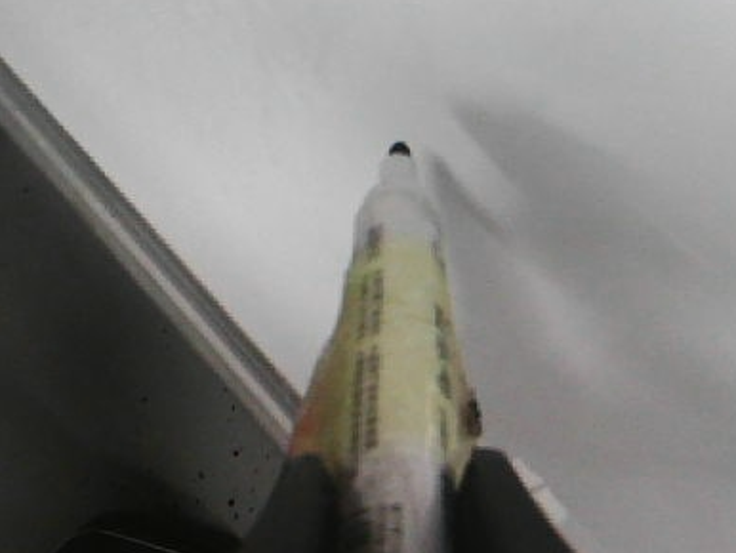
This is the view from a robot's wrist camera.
- I need to know: is the point at (130,445) over 2000 millimetres from the camera? True or false?
= false
- I need to know: is the point at (717,157) over 90 millimetres from the camera? True or false?
= true
- I need to know: is the point at (654,102) over 300 millimetres from the camera? True or false?
= false
- I need to know: is the point at (241,222) over 200 millimetres from the camera? True or false?
= true
- I need to know: is the point at (677,21) over 400 millimetres from the camera? True or false?
= false
- I need to know: is the point at (702,233) over 400 millimetres from the camera? True or false?
= false
- How long would a straight line from the point at (130,445) to the point at (654,102) be in mm? Just the number.
= 1097
